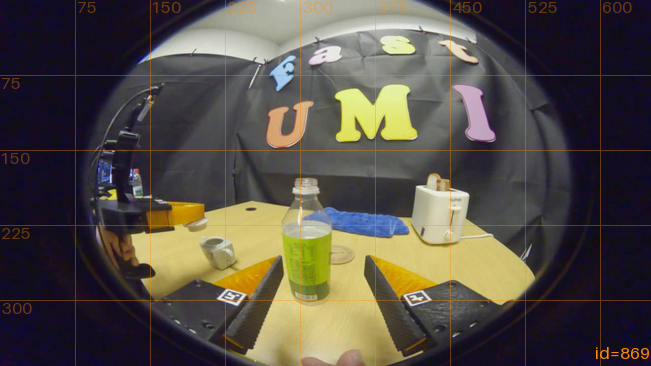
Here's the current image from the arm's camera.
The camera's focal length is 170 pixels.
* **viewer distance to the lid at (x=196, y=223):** 6.7 inches
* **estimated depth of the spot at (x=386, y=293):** 3.1 inches
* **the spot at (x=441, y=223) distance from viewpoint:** 11.8 inches
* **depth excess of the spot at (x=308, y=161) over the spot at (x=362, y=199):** 4.0 inches
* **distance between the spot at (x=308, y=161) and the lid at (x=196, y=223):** 22.7 inches
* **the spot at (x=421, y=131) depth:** 18.6 inches
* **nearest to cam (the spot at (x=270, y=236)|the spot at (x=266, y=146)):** the spot at (x=270, y=236)
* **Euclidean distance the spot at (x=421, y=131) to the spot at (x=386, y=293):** 22.6 inches
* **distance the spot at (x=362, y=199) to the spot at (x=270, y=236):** 14.3 inches
